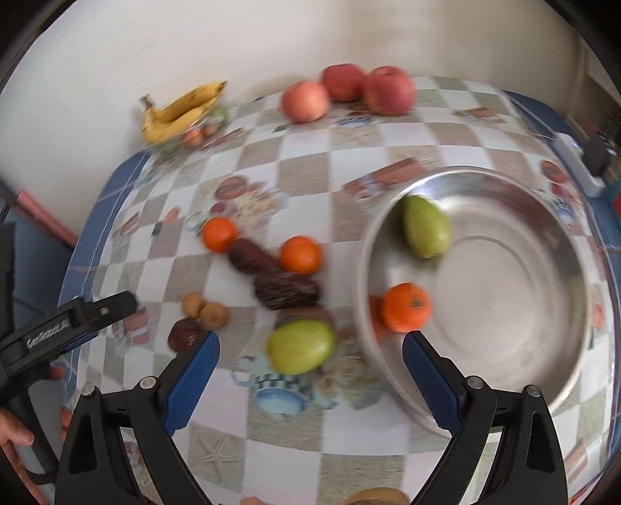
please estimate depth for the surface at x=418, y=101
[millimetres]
Around 286 mm
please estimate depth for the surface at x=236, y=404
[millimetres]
Around 175 mm
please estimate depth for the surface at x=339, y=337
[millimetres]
Around 181 mm
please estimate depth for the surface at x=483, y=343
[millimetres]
Around 145 mm
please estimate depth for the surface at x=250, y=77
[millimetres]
Around 362 mm
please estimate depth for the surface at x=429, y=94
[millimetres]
Around 285 mm
